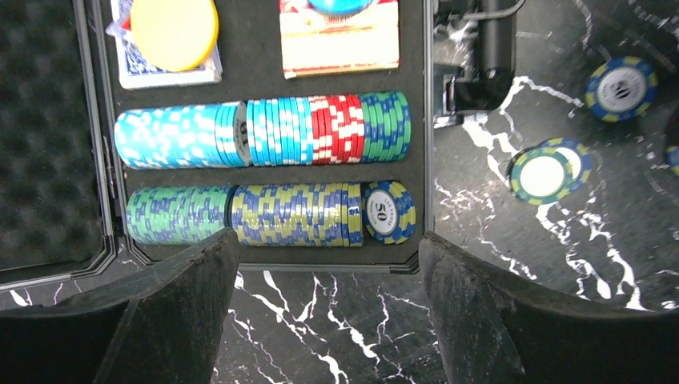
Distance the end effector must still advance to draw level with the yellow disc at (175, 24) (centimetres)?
Around 10.9 cm.

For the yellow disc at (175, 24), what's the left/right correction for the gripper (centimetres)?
8.4 cm to the left.

